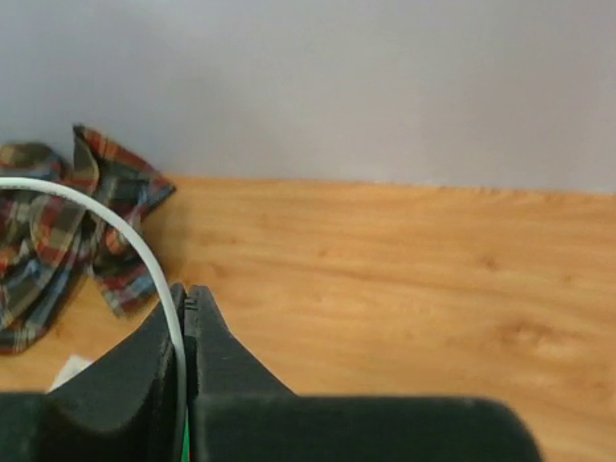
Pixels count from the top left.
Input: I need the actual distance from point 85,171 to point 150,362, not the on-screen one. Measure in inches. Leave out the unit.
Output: 26.4
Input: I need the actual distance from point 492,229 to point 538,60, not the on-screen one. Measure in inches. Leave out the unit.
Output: 5.9
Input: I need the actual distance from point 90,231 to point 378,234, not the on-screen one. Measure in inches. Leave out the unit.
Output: 13.1
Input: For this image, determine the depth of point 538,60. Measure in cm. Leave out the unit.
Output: 45.1
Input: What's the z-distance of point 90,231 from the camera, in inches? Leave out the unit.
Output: 25.5
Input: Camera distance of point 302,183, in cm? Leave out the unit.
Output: 64.1
